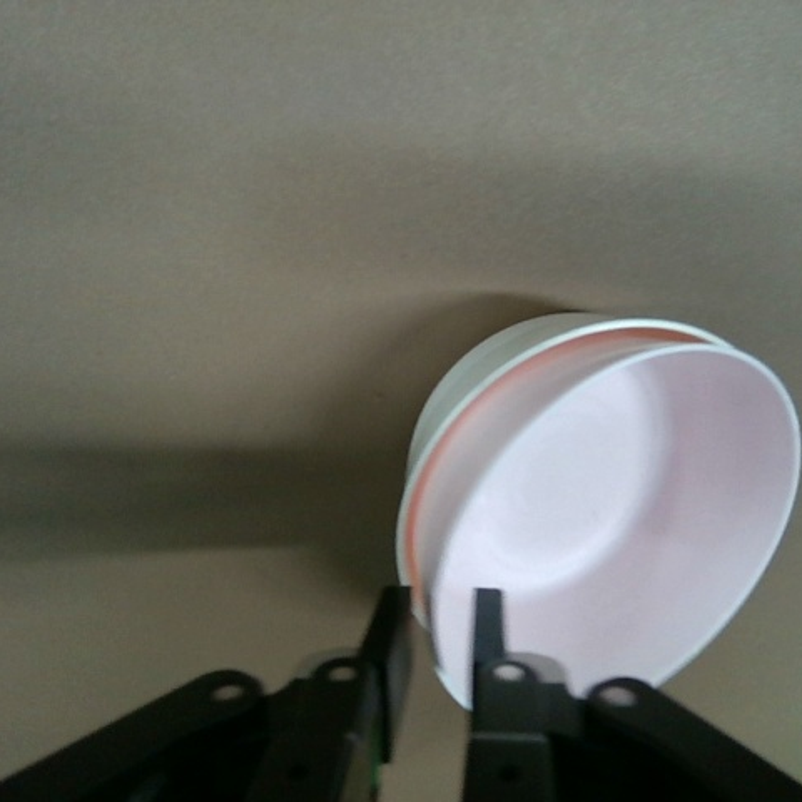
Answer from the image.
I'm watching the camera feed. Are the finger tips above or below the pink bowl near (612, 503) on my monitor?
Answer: Below.
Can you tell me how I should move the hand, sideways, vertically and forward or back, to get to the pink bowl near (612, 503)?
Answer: 54 millimetres right / 25 millimetres up / 58 millimetres forward.
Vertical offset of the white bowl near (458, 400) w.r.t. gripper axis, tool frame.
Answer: 64 millimetres up.
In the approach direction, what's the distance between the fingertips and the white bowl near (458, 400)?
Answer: About 12 millimetres.
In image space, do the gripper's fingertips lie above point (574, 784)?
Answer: Yes.
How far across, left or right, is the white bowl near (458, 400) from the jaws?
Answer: 4 millimetres right.
